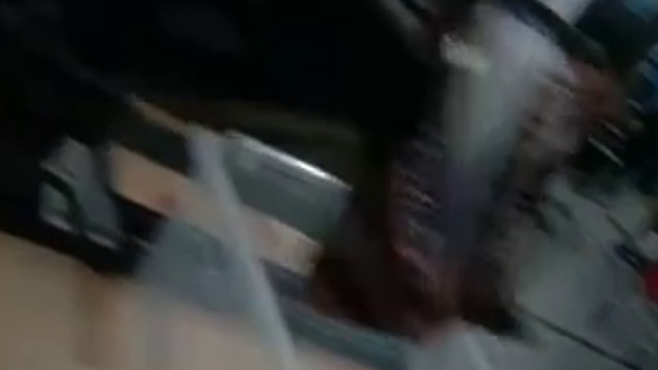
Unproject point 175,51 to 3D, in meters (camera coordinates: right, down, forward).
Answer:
(-0.027, -0.024, 0.142)

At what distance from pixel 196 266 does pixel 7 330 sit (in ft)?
0.391

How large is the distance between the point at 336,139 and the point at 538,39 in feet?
0.243

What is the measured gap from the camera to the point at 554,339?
11.920 feet

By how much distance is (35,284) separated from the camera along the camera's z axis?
20.26 inches

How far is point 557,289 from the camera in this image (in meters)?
4.161

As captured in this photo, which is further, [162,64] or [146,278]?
[146,278]

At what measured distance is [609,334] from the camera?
4.078 meters

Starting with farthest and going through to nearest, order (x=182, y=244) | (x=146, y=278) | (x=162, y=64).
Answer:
(x=146, y=278) → (x=182, y=244) → (x=162, y=64)

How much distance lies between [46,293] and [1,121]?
11.4 cm

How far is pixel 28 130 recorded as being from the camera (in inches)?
20.28

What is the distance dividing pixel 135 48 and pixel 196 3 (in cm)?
1.4

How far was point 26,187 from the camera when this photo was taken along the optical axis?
0.535 metres

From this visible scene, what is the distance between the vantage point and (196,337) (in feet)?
1.869

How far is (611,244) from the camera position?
493.8cm

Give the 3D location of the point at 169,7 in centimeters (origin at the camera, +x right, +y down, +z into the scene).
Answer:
(-2.8, -3.1, 14.2)

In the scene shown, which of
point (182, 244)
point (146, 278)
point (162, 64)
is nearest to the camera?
point (162, 64)

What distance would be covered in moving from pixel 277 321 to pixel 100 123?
227 mm

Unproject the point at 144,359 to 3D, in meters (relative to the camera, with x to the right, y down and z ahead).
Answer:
(-0.126, 0.121, 0.518)

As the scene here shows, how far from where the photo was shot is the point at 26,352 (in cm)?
46.3

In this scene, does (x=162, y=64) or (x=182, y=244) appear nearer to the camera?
(x=162, y=64)
